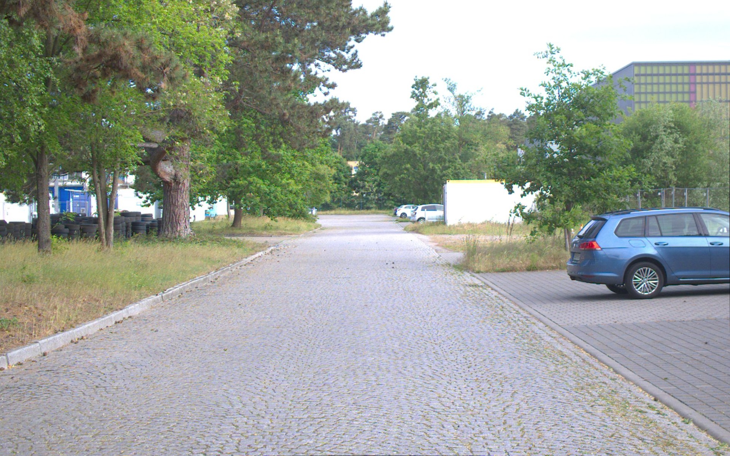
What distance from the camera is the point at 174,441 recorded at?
860 cm

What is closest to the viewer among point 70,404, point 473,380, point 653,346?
point 70,404

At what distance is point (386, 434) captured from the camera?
8.85m

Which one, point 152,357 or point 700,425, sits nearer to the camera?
point 700,425

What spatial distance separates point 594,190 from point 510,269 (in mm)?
3053

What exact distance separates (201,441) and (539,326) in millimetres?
9932

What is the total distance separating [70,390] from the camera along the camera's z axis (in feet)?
36.5

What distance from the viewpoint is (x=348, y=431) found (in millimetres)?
8996

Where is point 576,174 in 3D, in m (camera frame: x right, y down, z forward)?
(5.45, -1.24, 33.15)

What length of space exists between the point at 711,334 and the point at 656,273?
5.44 metres

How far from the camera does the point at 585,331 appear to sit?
1714 centimetres

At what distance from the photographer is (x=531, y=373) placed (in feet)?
40.4

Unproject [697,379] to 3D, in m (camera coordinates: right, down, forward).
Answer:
(3.18, 1.47, 12.36)

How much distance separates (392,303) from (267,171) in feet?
158

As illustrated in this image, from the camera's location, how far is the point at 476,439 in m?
8.79

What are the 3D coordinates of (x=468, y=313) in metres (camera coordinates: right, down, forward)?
(1.57, 1.32, 19.21)

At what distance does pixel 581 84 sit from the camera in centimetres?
3351

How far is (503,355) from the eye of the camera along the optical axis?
13.9 meters

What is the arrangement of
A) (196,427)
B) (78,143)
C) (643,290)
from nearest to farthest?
(196,427) < (643,290) < (78,143)

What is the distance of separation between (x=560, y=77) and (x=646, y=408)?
22.8 metres

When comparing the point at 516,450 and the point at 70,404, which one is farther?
the point at 70,404

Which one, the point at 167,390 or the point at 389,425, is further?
the point at 167,390

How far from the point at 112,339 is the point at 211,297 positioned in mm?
6980
